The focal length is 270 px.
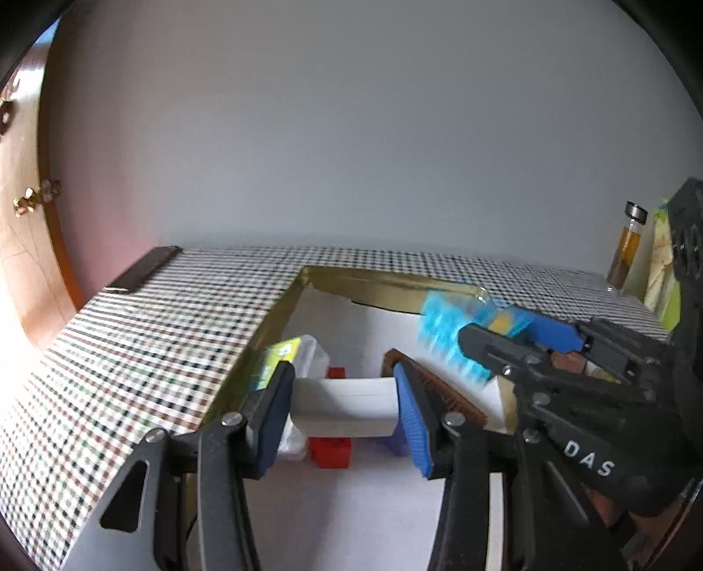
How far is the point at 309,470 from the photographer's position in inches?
5.48

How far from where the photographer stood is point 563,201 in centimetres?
37.0

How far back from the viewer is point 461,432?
0.07m

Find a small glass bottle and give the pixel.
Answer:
[626, 254]

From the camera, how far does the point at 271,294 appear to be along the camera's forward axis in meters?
0.32

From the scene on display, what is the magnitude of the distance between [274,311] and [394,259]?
253 millimetres

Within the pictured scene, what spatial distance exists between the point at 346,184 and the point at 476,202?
0.22 meters

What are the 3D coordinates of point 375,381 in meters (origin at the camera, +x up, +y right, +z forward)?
(-0.035, 0.013, 0.109)

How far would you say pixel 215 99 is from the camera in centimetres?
31.8

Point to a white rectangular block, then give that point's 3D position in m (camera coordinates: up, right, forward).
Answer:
(347, 406), at (-0.043, 0.001, 0.101)

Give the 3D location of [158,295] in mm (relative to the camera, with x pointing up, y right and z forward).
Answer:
(5, -251, 302)

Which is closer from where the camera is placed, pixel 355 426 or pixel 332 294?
pixel 355 426

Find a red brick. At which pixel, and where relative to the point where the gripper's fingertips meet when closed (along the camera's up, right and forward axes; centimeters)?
[331, 453], offset (-4.9, -0.7, -0.1)

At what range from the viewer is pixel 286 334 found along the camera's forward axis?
0.756 feet

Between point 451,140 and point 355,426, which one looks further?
point 451,140

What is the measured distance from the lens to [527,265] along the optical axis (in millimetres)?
440

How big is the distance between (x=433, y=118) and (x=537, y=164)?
21.3cm

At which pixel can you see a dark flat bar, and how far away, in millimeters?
[142,268], 357 millimeters

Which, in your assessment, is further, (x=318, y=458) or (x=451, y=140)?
(x=451, y=140)

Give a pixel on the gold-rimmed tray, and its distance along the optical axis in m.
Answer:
(272, 316), 0.208 m

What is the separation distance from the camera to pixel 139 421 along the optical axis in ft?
0.49

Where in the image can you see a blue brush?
[457, 329]

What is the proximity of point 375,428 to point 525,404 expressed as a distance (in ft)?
0.21
